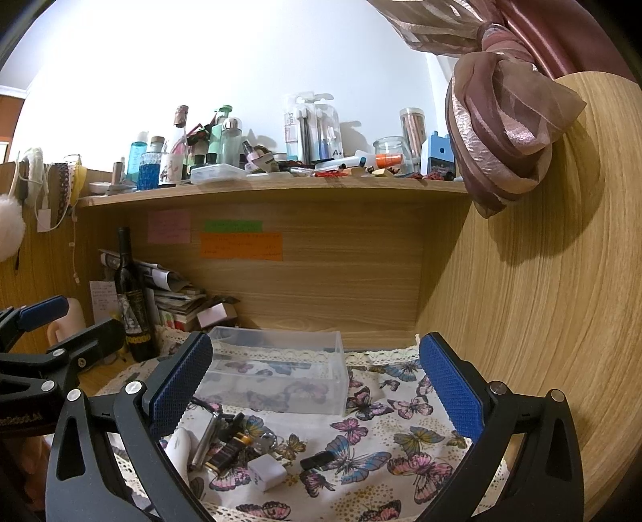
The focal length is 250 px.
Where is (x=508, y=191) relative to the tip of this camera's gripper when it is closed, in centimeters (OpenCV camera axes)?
(15.3, -9.6, 1.7)

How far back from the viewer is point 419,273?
53.0cm

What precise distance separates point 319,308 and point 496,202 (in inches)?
17.75

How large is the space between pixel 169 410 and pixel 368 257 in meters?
0.506

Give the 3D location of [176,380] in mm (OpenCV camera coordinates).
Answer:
(-49, 41, 72)

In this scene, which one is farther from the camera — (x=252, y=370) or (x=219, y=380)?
(x=252, y=370)

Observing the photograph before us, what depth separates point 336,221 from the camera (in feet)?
1.731

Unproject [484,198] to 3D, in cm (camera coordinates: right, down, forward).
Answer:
(14.8, -5.8, 17.2)

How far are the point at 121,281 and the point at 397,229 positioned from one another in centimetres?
59.6

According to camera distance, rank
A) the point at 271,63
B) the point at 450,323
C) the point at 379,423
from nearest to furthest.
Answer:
the point at 379,423, the point at 450,323, the point at 271,63

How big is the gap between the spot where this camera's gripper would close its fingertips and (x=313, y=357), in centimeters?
40.0

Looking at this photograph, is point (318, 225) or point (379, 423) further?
point (318, 225)

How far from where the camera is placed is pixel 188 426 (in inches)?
10.70

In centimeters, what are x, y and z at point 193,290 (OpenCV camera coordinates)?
(-29.1, 5.8, 54.4)

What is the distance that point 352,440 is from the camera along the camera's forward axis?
278 mm

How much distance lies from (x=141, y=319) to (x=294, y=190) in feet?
1.310

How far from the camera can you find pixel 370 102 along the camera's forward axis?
1.605 feet

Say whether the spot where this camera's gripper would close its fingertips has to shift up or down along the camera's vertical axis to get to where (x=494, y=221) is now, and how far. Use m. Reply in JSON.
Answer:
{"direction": "up", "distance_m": 0.092}

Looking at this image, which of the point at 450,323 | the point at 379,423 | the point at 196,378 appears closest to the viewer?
the point at 196,378

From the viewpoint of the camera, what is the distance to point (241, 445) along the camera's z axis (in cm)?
24.9

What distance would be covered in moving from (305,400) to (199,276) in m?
0.407

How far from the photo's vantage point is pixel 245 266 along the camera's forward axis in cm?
56.1

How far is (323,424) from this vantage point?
12.27 inches

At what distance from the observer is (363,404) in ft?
1.166

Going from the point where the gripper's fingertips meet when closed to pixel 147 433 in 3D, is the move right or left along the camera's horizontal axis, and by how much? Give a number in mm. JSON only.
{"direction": "left", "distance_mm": 46}

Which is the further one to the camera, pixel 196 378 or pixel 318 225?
pixel 318 225

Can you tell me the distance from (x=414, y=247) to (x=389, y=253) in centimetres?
5.9
